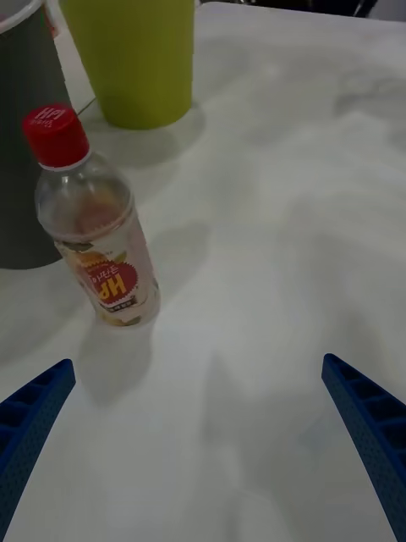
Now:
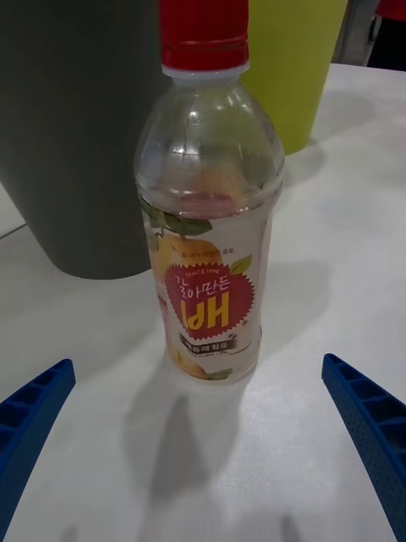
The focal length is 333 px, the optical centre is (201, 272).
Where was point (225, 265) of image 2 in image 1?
[110, 260]
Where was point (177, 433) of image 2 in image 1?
[112, 363]
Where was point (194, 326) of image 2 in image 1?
[104, 297]
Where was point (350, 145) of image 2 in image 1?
[226, 104]
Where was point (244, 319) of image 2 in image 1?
[135, 285]
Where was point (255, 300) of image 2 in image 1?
[139, 272]
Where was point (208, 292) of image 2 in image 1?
[105, 276]
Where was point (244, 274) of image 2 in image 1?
[125, 262]
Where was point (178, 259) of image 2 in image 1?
[80, 263]
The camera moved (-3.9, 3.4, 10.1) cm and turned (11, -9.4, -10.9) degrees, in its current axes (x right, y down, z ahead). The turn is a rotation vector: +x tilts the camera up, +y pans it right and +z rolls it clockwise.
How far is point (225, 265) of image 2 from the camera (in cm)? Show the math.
Match in image 1: (110, 260)
Lens distortion: small
Corrected for the turn = (110, 260) rotated by (-11, 9.4, 10.9) degrees = (164, 312)
Parallax in x = 164 - 225 = -61 px
Pixels from centre = 164 - 201 = -37 px
Depth = (focal length * move right - pixels from centre * move ahead) / parallax = (333 * (-3.9) - (-37) * 10.1) / (-61) = (-1298.7 - (-373.7)) / (-61) = -925 / (-61) = 15.2 cm
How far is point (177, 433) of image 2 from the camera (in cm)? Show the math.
Match in image 1: (112, 363)
Lens distortion: small
Corrected for the turn = (112, 363) rotated by (-11, 9.4, 10.9) degrees = (142, 417)
Parallax in x = 142 - 177 = -35 px
Pixels from centre = 142 - 201 = -59 px
Depth = (focal length * move right - pixels from centre * move ahead) / parallax = (333 * (-3.9) - (-59) * 10.1) / (-35) = (-1298.7 - (-595.9)) / (-35) = -702.8 / (-35) = 20.1 cm
